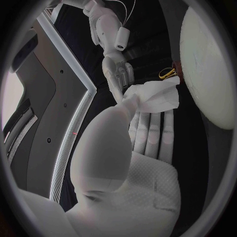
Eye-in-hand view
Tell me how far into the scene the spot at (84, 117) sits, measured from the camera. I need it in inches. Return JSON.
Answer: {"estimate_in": 50.6}
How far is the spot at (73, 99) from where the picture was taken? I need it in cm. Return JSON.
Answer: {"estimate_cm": 113.2}
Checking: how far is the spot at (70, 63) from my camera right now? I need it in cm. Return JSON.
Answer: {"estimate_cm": 96.9}
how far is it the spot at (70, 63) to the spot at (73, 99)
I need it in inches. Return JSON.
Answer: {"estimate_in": 24.5}
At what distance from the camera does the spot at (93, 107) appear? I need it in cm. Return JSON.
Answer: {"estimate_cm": 126.7}
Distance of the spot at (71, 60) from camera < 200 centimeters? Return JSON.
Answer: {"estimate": true}
